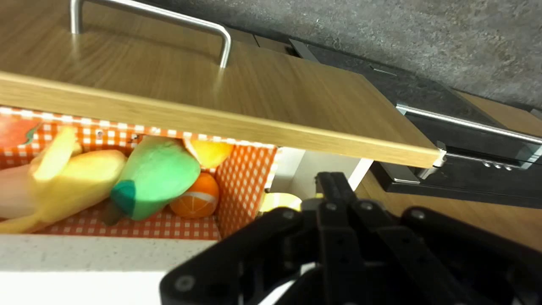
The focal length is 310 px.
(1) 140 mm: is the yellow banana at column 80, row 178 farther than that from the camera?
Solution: yes
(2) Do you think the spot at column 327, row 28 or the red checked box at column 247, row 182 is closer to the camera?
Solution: the red checked box at column 247, row 182
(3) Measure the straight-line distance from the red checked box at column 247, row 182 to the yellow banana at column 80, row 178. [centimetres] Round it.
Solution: 15 cm
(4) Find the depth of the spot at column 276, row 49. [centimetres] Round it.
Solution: 82 cm
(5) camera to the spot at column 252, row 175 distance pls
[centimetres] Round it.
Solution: 28 cm
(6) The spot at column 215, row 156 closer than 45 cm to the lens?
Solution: yes
